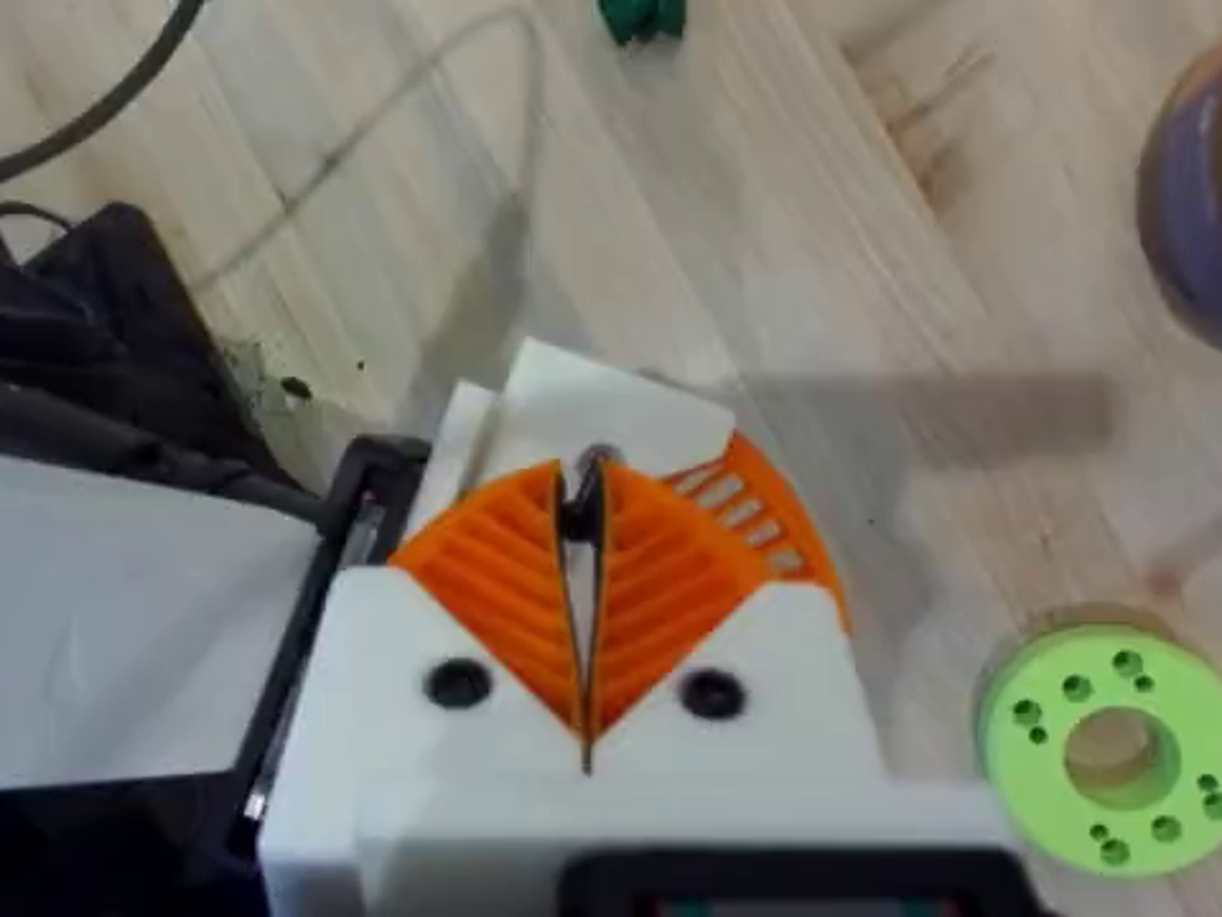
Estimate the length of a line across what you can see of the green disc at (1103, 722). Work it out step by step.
Physical size ~ 9.2 cm
Edge pixels: (1051, 634), (1189, 865)
Size in pixels = sqrt((1189 - 1051)**2 + (865 - 634)**2) = 269 px
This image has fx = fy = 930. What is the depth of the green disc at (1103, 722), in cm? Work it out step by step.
Depth = focal length * physical size / size in pixels = 930 * 9.2 / 269 = 31.8 cm
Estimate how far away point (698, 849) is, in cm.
10.0
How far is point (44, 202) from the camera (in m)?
0.427
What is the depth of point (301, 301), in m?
0.405
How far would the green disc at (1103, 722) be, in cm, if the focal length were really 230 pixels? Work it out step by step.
Depth = focal length * physical size / size in pixels = 230 * 9.2 / 269 = 7.9 cm
